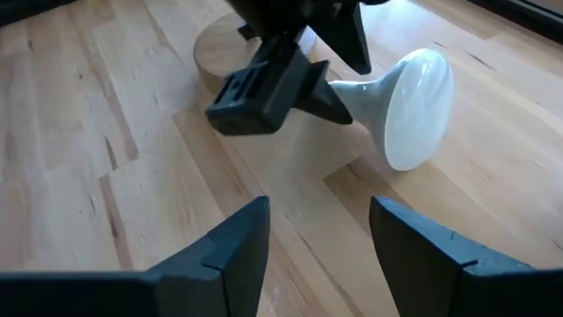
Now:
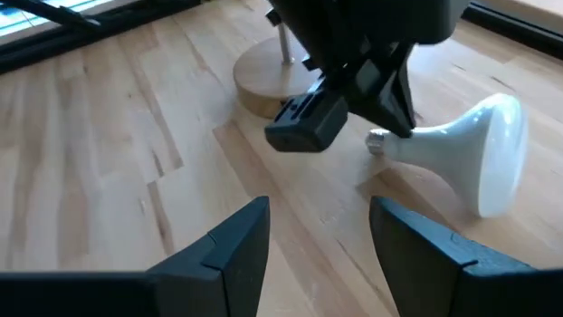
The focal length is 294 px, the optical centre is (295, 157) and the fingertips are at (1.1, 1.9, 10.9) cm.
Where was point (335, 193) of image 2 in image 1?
[301, 187]
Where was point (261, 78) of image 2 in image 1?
[223, 57]
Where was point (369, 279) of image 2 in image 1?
[333, 278]
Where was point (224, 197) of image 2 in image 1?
[183, 193]
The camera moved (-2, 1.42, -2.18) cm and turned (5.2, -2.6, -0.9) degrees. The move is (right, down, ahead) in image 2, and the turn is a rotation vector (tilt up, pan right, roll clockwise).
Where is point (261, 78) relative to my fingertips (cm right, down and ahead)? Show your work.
Match in image 1: (223, 57)
Lens distortion: small
Without the rotation = (223, 57) rotated by (-5.2, 2.6, 0.9) degrees = (240, 86)
Disparity in x = 240 - 261 = -21 px
Pixels from centre = 240 - 295 = -55 px
Depth = (focal length × move right - pixels from centre × move ahead) / disparity = (294 × (-2) - (-55) × (-2.18)) / (-21) = (-588 - 119.9) / (-21) = -707.9 / (-21) = 33.7 cm
Right of the camera = (x - centre x) × depth / focal length = (261 - 295) × 33.7 / 294 = -3.9 cm
Down from the camera = (y - centre y) × depth / focal length = (78 - 157) × 33.7 / 294 = -9.1 cm
Offset = (right, down, depth) - fingertips = (-3.9, -9.1, 33.7) - (1.1, 1.9, 10.9) = (-5.0, -11.0, 22.8) cm
Between the fingers? no
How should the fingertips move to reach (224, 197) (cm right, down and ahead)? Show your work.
Match in image 1: (183, 193)
Lens distortion: small
Without the rotation = (183, 193) rotated by (-5.2, 2.6, 0.9) degrees = (196, 218)
Disparity in x = 196 - 224 = -28 px
Pixels from centre = 196 - 295 = -99 px
Depth = (focal length × move right - pixels from centre × move ahead) / disparity = (294 × (-2) - (-99) × (-2.18)) / (-28) = (-588 - 215.82) / (-28) = -803.82 / (-28) = 28.7 cm
Right of the camera = (x - centre x) × depth / focal length = (224 - 295) × 28.7 / 294 = -6.9 cm
Down from the camera = (y - centre y) × depth / focal length = (197 - 157) × 28.7 / 294 = 3.9 cm
Offset = (right, down, depth) - fingertips = (-6.9, 3.9, 28.7) - (1.1, 1.9, 10.9) = (-8.0, 2.0, 17.8) cm
Between the fingers? no
